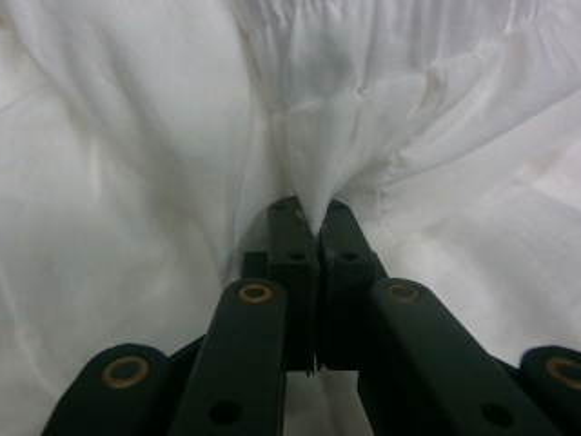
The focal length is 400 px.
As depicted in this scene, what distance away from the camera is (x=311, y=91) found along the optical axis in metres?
0.118

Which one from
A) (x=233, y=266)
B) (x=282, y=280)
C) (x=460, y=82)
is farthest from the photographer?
(x=460, y=82)

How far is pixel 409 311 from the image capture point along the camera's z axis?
2.70 inches

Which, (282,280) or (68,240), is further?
(68,240)

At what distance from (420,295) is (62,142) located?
0.134 m

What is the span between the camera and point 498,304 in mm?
128

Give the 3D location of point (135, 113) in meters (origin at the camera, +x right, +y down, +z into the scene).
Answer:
(-0.050, -0.033, 0.123)

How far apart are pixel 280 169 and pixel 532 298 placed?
90 mm

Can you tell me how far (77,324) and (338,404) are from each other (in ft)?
0.250

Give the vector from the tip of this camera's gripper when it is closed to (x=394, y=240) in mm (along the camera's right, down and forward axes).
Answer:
(32, 0, 24)

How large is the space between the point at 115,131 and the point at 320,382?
0.330ft

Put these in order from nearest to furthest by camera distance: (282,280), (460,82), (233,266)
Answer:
(282,280), (233,266), (460,82)

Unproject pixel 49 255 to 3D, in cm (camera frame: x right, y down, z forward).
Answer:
(-7.5, 1.2, 11.9)

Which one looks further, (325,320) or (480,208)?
(480,208)

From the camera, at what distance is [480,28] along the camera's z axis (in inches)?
5.25

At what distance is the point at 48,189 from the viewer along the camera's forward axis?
131mm

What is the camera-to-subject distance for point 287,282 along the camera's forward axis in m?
0.080

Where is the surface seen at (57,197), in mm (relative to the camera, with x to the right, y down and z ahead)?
(-80, -7, 130)

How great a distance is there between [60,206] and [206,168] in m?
0.054

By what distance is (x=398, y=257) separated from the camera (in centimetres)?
13.6

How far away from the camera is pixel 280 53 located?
0.385 feet

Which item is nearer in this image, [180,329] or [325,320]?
[325,320]

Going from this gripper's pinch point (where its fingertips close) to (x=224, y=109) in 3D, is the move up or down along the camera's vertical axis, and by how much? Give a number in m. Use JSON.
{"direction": "up", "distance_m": 0.041}

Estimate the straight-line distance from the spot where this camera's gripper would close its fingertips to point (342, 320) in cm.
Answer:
3.6

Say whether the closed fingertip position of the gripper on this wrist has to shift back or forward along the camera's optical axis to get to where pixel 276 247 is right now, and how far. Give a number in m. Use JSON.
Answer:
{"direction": "back", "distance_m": 0.029}

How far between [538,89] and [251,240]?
109mm

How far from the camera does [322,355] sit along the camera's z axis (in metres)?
0.084
